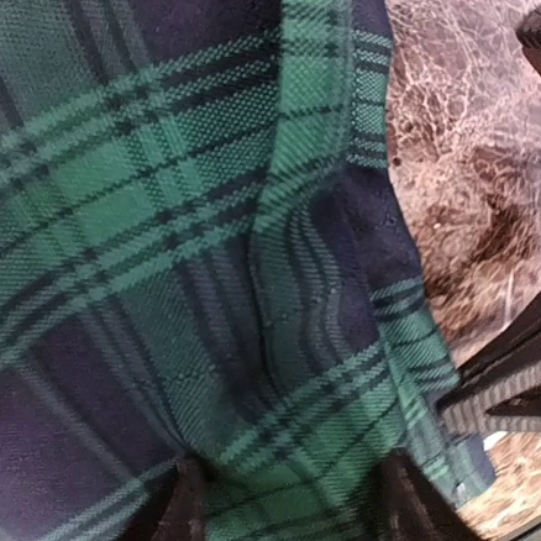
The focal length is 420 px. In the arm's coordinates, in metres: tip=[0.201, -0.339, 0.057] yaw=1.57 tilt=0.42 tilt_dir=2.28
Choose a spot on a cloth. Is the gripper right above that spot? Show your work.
Cloth: at (159, 256)
Going straight down, the gripper lands at: (294, 470)
Gap right in the image ~ -0.026 m
Gap up in the image ~ 0.053 m
Image right, in the arm's axes = (cos(yaw), sin(yaw)) = (cos(1.57), sin(1.57)) = (0.001, 1.000)
Image up, in the arm's axes = (-sin(yaw), cos(yaw)) = (-1.000, 0.001)
Move = gap right * image right + gap up * image up = -0.026 * (0.001, 1.000) + 0.053 * (-1.000, 0.001) = (-0.053, -0.026) m
Target = tip + move = (0.201, -0.339) + (-0.053, -0.026) = (0.148, -0.365) m
Length of the move = sqrt((-0.053)**2 + (-0.026)**2) = 0.059 m
Lined up (within 0.02 m)? 0.059 >= 0.02, so no
